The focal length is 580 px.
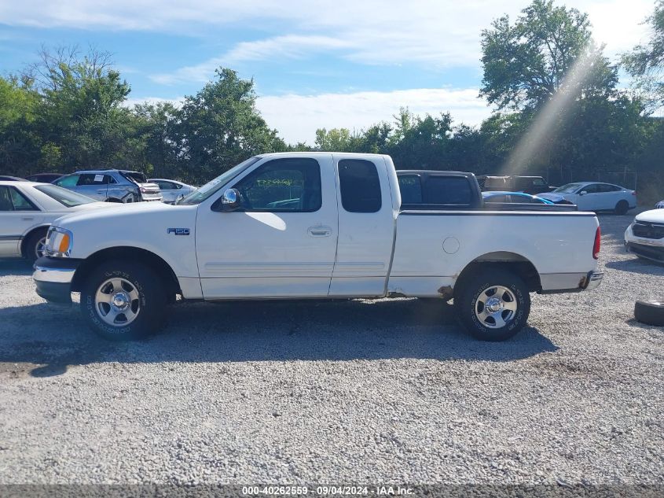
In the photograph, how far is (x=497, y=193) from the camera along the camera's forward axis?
739 inches

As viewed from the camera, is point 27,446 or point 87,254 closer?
point 27,446

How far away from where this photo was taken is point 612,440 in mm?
4051

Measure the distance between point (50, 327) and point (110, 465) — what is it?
3.41 meters

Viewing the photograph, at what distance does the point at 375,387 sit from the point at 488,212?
2.49 m

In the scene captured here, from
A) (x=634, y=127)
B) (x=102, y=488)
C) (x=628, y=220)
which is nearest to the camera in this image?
(x=102, y=488)

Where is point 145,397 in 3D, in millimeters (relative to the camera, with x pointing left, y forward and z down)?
(1477, 4625, 1178)

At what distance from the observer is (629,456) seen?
12.6 feet

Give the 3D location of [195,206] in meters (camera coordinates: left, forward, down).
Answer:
(1.42, 6.05, -0.44)

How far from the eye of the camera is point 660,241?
11039 millimetres

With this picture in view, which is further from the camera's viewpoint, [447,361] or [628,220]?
[628,220]

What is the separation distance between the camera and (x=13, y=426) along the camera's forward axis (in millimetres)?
4094

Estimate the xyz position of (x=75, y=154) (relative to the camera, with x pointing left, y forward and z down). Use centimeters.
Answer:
(1449, 3300, -534)

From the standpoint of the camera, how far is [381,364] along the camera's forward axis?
5.51 m

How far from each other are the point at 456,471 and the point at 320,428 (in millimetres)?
1014

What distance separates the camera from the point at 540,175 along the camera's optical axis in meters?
35.0

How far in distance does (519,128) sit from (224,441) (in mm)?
33283

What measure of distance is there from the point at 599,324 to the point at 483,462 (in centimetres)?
413

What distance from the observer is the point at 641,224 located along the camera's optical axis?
11.7 metres

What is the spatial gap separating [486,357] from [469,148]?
1215 inches

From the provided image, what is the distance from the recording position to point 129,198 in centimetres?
1983

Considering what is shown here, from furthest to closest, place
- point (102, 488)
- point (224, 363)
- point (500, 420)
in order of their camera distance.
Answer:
point (224, 363)
point (500, 420)
point (102, 488)

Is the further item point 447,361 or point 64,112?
point 64,112
